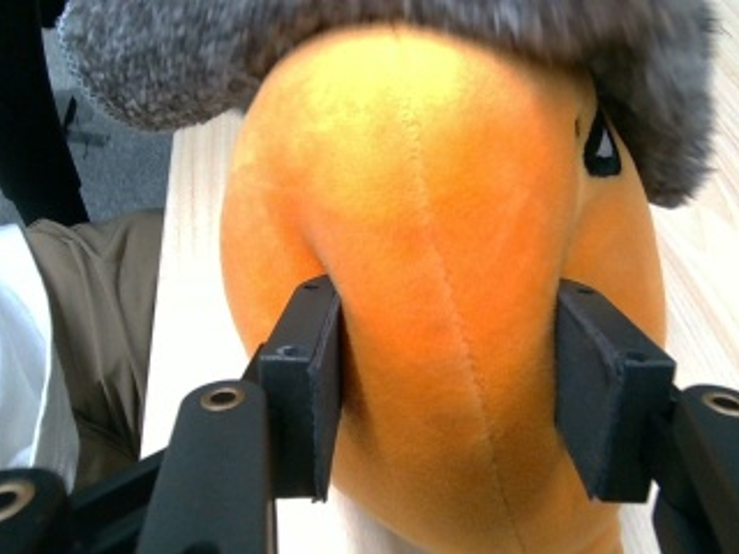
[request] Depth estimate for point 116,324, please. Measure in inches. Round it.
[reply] 12 inches.
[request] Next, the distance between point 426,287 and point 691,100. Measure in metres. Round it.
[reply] 0.07 metres.
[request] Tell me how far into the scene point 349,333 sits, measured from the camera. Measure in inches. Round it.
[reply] 4 inches.
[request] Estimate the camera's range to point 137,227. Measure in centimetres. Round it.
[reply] 35 centimetres.
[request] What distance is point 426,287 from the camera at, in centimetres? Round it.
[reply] 8 centimetres.
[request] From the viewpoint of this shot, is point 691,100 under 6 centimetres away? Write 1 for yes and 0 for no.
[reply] 0
